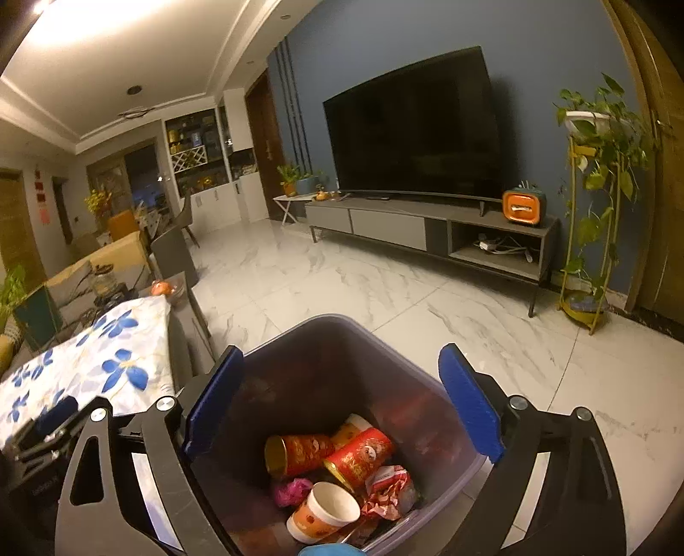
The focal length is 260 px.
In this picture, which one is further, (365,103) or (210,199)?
(210,199)

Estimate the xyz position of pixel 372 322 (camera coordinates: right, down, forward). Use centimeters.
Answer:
(13.8, 19.6, 121.4)

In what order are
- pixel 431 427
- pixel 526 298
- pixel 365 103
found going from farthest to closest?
pixel 365 103 → pixel 526 298 → pixel 431 427

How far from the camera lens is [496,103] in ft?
3.282

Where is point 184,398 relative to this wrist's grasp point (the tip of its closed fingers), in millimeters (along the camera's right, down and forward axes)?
(-54, 3, -59)

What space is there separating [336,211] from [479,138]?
1.170 m

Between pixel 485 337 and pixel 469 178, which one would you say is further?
pixel 469 178

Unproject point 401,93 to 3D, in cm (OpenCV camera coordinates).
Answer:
(36.5, -114.6, 130.3)

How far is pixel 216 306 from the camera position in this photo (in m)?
1.673

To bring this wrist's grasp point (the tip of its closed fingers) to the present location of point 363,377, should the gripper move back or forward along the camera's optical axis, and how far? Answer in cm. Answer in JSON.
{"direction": "forward", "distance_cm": 16.7}

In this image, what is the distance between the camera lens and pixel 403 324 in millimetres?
1147

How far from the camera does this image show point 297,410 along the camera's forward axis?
315mm

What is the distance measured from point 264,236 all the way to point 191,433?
10.756 feet

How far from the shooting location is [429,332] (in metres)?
1.058

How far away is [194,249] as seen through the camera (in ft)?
11.219

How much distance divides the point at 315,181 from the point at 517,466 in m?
2.731

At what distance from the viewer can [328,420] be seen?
350mm

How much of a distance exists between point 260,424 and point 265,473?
9.7 centimetres

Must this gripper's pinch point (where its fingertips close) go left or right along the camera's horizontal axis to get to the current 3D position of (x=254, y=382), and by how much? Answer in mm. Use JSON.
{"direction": "left", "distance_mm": 101}

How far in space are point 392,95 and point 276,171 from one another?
268.6cm

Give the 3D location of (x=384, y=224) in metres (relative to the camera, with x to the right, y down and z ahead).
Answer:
(0.256, -0.343, 1.584)

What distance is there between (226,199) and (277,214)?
137.6 cm

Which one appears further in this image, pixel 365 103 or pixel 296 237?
pixel 296 237

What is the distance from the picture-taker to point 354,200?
197.7 cm

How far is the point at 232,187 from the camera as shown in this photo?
178.99 inches

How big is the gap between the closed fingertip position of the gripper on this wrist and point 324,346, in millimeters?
179

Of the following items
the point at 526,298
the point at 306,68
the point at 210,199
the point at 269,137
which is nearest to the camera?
the point at 526,298
